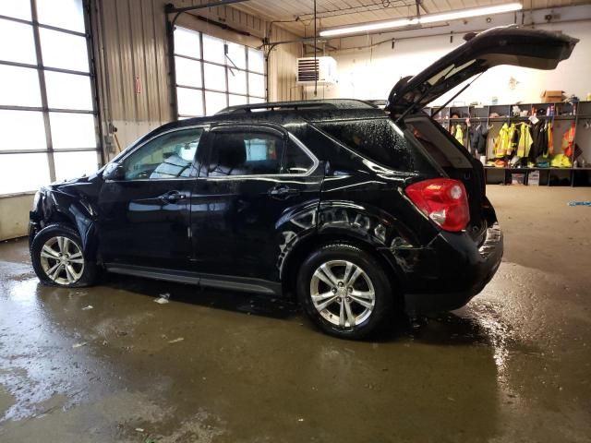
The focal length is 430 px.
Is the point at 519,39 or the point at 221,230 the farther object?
the point at 221,230

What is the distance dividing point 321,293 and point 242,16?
9.48 meters

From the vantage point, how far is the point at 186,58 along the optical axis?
29.7 ft

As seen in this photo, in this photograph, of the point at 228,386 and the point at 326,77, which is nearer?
the point at 228,386

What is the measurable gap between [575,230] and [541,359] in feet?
14.2

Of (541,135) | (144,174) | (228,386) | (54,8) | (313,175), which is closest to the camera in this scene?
(228,386)

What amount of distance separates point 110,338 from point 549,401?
8.69ft

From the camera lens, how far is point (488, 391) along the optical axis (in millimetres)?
2264

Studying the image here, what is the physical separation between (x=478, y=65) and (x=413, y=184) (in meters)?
0.90

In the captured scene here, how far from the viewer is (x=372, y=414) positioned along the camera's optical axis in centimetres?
209

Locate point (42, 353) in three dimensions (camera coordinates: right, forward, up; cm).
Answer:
(-161, 276, -84)

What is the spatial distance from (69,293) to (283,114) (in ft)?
8.10

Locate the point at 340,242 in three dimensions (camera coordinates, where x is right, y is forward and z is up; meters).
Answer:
(0.28, 2.75, -0.13)

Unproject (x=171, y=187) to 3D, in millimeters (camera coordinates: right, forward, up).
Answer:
(-932, 3264, 253)

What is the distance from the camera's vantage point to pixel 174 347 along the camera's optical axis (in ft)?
9.21

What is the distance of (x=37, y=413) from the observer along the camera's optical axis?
7.09 ft

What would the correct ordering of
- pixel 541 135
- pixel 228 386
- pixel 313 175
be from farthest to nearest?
pixel 541 135 → pixel 313 175 → pixel 228 386

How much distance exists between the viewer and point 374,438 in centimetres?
192

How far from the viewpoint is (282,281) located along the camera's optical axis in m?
2.96

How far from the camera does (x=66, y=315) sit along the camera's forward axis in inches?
132

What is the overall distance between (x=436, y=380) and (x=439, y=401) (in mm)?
192

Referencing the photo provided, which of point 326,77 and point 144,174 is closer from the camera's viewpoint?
point 144,174

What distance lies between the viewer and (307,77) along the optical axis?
12484mm
